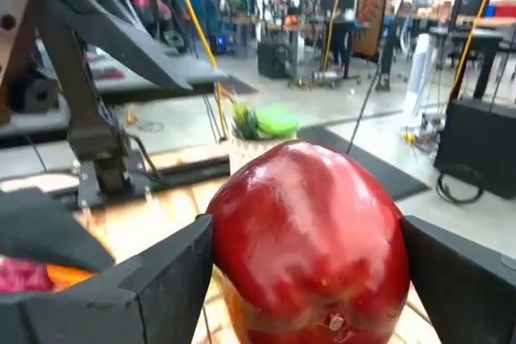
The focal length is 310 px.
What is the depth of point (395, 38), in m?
4.526
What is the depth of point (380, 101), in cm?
416.9
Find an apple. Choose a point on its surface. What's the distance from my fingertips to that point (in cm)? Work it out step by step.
Where the fingertips would meet: at (311, 226), depth ≈ 10.9 cm
Apple: at (304, 238), depth ≈ 8.9 cm
Ahead = object depth − fingertip depth = 8.9 − 10.9 = -2.0 cm
Right of the fingertips ≈ -0.4 cm
Down from the fingertips ≈ 0.0 cm
Straight-line distance = √(ahead² + right² + down²) = √((-2.0)² + (-0.4)² + 0.0²) = 2.0 cm
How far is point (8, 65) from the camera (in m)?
0.135
